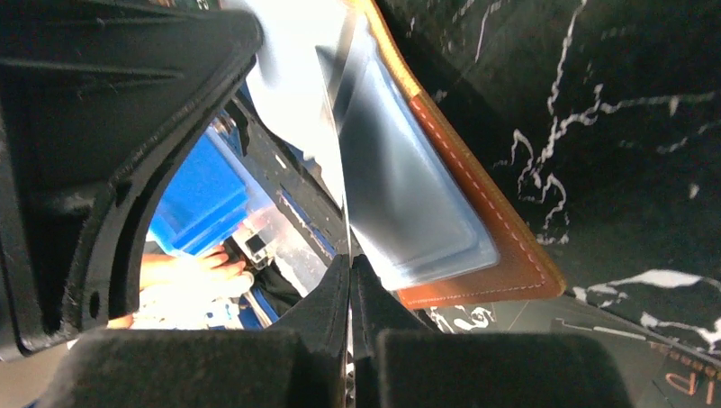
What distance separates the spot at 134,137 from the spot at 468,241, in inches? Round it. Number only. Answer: 4
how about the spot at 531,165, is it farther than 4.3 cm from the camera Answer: Yep.
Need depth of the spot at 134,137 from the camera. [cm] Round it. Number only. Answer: 12
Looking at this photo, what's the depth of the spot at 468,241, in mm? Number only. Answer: 116
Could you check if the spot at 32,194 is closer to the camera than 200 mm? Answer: Yep.
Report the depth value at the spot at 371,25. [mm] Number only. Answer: 101
